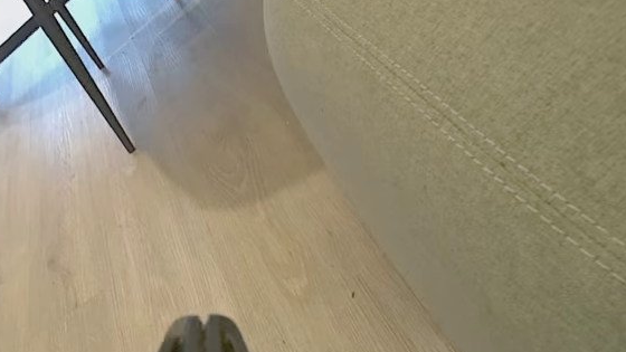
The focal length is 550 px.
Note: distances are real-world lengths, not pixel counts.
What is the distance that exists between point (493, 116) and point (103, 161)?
0.999 metres

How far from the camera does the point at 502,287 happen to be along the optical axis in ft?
0.867

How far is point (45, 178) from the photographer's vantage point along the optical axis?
1206 mm

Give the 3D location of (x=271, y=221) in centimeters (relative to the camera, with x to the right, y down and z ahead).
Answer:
(-5.8, 6.3, 77.6)

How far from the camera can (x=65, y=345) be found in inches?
31.03

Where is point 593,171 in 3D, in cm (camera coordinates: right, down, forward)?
(10.3, -0.1, 23.2)

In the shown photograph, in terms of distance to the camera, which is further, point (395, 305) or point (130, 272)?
point (130, 272)

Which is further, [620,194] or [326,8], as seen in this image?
[326,8]

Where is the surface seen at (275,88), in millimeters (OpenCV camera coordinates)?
(-68, -153, 998)

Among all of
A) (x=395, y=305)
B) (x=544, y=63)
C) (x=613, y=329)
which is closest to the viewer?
(x=613, y=329)

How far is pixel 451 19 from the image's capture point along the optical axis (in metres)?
0.302

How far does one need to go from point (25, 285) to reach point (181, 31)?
717 mm

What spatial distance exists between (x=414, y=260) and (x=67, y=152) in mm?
1066

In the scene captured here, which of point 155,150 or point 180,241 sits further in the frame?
point 155,150

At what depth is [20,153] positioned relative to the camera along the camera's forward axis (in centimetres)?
136.1

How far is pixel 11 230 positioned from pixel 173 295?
0.583 m

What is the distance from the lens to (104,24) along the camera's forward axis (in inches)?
65.83

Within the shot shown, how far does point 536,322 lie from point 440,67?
129 mm

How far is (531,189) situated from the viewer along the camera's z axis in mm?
247

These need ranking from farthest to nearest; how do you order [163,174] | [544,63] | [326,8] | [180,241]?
[163,174], [180,241], [326,8], [544,63]

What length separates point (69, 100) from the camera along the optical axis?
1.429m

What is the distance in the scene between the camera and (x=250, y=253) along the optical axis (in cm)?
75.1

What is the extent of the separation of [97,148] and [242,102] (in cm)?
37.8
